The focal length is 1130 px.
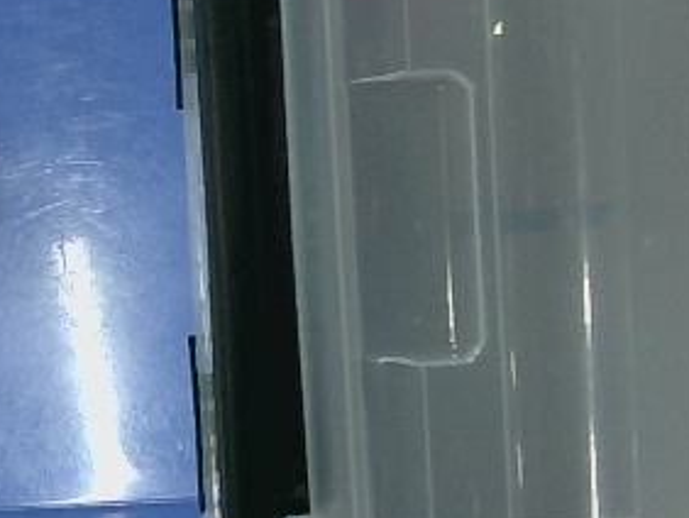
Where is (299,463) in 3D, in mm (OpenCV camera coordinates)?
(-13, 60, 337)

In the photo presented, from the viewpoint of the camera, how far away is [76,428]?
0.51 m

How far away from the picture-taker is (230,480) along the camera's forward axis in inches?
13.07

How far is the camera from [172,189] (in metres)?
0.49

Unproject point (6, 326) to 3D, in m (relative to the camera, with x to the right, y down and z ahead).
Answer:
(-0.150, 0.030, 0.500)

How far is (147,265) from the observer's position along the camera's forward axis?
49.8 centimetres

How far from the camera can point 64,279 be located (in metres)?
0.50

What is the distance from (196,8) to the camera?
317mm

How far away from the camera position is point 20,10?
0.48 metres

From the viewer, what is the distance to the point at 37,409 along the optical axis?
50.5 centimetres

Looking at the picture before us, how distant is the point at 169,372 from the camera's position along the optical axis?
1.653ft

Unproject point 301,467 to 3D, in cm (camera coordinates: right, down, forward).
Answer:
(-1.3, 6.2, 33.8)
